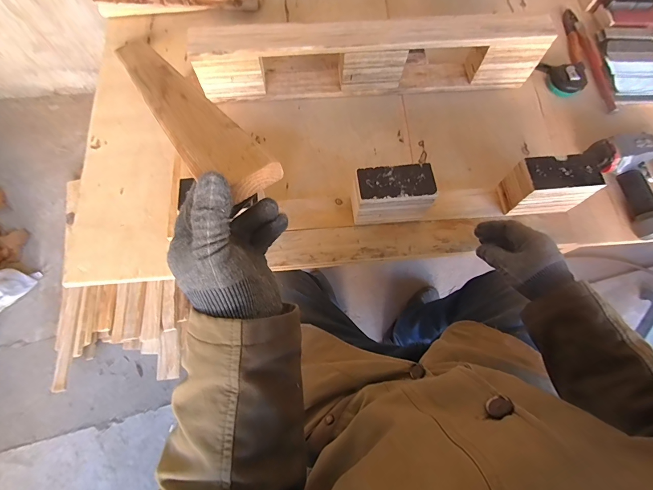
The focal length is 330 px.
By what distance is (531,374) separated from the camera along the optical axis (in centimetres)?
50.2

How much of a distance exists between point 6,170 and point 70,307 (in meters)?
0.664

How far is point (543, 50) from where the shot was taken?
605mm

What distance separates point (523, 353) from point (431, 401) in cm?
33.8

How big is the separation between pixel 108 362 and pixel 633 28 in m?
1.630

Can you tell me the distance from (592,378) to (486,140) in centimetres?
45.7

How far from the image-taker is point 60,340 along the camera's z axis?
3.316ft

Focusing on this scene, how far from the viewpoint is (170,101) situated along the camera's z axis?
0.418 meters

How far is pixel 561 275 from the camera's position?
42.1 centimetres

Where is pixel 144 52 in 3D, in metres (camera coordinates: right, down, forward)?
(-0.330, -0.350, 0.594)

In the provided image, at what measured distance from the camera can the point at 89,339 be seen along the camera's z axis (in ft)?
3.322

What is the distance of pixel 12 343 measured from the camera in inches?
41.72

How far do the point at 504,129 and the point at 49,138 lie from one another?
1618mm

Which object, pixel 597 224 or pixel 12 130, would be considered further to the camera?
pixel 12 130

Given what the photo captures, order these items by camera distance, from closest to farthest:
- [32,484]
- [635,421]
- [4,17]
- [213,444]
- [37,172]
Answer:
[213,444] < [635,421] < [32,484] < [4,17] < [37,172]

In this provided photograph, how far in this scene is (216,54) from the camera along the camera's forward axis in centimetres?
55.4

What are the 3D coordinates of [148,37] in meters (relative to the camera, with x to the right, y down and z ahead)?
(-0.384, -0.450, 0.707)

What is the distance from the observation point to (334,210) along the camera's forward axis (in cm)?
57.9

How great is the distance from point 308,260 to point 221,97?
37.9cm

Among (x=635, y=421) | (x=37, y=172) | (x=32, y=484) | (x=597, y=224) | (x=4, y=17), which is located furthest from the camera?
(x=37, y=172)

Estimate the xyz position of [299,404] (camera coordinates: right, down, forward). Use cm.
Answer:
(-2.4, 14.3, 29.4)

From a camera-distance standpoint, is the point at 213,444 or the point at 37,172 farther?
the point at 37,172

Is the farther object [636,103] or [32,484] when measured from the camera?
[32,484]
